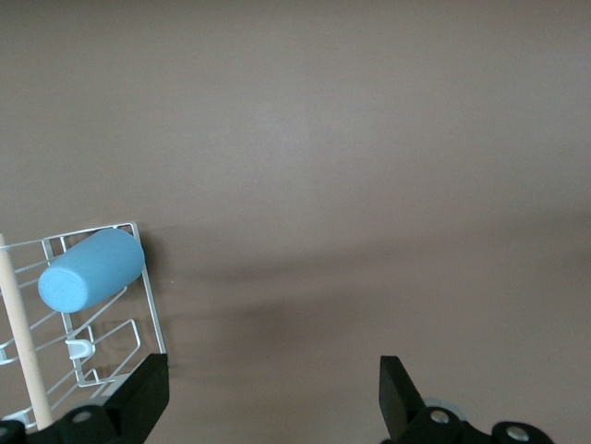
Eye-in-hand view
**What's your best estimate of how long the light-blue cup is?**
12.4 centimeters

**Please check if the light-blue cup's width goes beyond 3 centimeters. True or false?**
true

